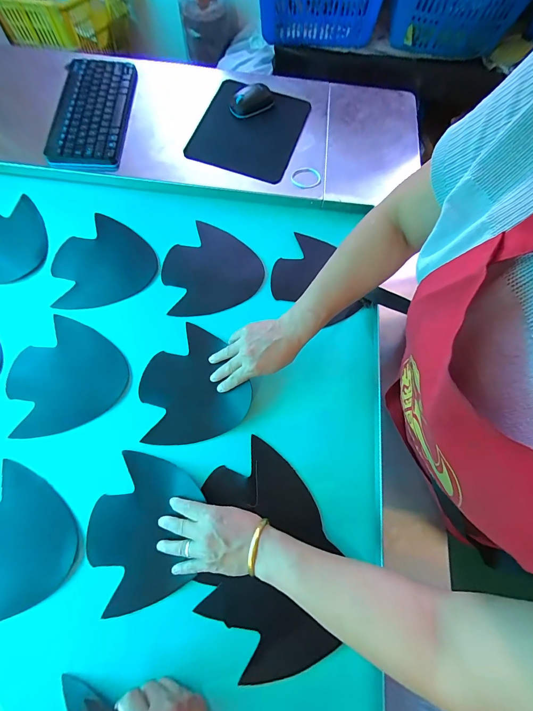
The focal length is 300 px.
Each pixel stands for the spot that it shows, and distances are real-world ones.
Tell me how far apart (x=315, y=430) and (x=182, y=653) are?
34.3cm

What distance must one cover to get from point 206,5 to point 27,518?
1.676 m

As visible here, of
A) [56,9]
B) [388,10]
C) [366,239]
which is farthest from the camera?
[56,9]

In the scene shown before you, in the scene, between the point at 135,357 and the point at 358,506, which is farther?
the point at 135,357

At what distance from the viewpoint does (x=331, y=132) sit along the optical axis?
648 mm

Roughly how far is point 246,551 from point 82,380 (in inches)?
14.54

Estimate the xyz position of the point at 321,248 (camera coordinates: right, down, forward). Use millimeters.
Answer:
(106, -208, 583)

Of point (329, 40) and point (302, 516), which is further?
point (329, 40)

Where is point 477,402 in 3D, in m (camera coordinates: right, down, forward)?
(0.145, 0.032, 0.204)

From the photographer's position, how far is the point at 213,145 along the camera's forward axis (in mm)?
624

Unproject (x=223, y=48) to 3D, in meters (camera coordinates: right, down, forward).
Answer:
(-0.193, -1.365, 1.330)

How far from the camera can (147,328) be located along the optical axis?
52.8 cm

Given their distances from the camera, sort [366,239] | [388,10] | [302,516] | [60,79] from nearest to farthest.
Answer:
[366,239]
[302,516]
[60,79]
[388,10]

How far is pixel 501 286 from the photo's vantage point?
0.637ft

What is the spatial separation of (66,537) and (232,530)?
25.2cm

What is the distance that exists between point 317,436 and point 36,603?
0.450 m

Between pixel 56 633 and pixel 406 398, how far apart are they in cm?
54.1

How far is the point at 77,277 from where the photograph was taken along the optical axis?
1.819 feet

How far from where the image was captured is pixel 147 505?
0.441 metres

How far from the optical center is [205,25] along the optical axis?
116.0 cm

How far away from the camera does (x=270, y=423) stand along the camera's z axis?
19.04 inches

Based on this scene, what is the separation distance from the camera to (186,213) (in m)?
0.650

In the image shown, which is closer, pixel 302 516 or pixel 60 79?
pixel 302 516
